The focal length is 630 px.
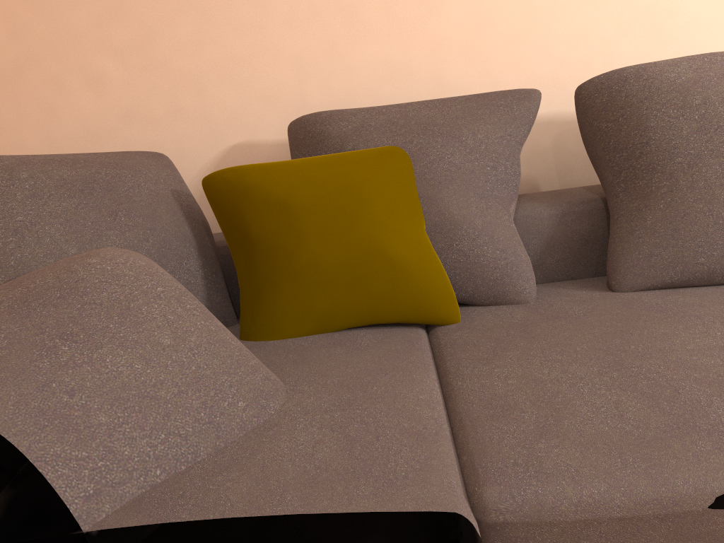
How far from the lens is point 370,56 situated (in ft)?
6.88

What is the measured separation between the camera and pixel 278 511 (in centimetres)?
87

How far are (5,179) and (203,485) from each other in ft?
3.06

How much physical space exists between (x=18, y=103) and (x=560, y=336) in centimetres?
193

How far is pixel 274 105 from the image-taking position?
214cm

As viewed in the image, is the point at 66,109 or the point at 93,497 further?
the point at 66,109

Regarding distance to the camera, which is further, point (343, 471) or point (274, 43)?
point (274, 43)

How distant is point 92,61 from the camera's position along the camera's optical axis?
211 centimetres

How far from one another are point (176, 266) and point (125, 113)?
0.84 meters

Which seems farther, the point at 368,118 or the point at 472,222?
the point at 368,118

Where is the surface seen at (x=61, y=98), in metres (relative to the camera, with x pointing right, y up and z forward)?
(-1.03, 0.59, 2.15)

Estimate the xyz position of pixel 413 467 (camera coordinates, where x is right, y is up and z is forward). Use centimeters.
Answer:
(8, -30, 97)

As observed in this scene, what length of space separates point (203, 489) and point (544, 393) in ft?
1.98

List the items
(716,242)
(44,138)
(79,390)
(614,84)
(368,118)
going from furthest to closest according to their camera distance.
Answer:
(44,138) > (368,118) > (614,84) > (716,242) > (79,390)

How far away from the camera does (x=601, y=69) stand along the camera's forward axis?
210 cm

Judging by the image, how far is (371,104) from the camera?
2138 millimetres

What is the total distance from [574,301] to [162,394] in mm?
1028

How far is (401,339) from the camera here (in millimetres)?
1489

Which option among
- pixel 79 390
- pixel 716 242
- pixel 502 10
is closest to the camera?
pixel 79 390

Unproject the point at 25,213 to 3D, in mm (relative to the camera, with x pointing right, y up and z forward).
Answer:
(-757, 131, 1408)

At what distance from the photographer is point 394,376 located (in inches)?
50.3

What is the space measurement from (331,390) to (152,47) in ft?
4.81

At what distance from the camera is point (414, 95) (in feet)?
6.99
